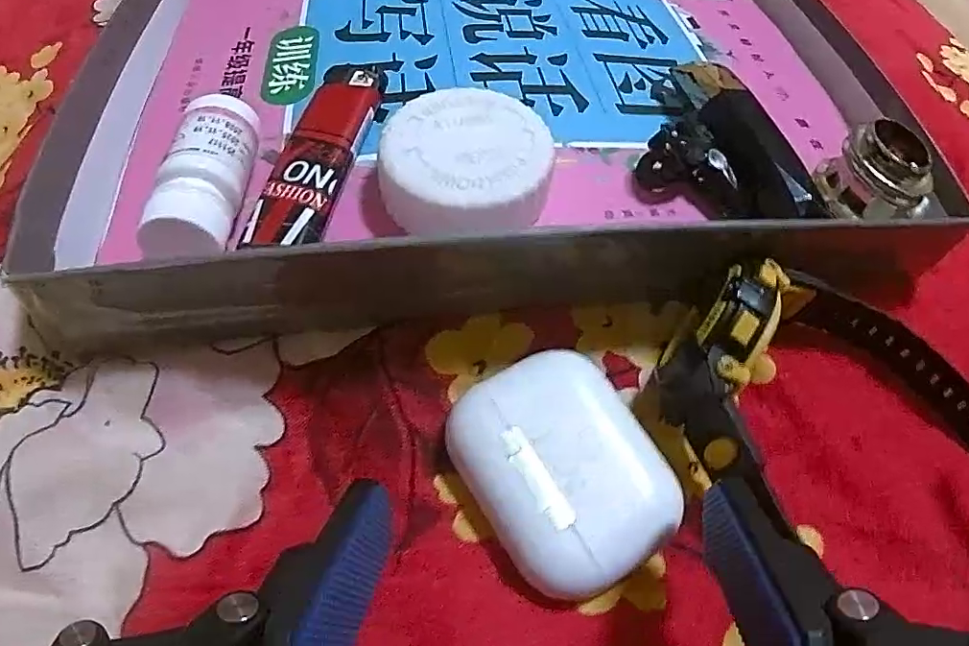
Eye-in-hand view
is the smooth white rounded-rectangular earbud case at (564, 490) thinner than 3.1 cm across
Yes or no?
No

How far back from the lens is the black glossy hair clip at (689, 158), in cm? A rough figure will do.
17 cm

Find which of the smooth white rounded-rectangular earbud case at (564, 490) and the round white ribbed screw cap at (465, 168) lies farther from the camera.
The round white ribbed screw cap

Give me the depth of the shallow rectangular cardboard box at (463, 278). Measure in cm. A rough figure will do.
14 cm

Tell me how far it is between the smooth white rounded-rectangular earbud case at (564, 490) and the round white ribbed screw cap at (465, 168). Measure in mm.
85 mm

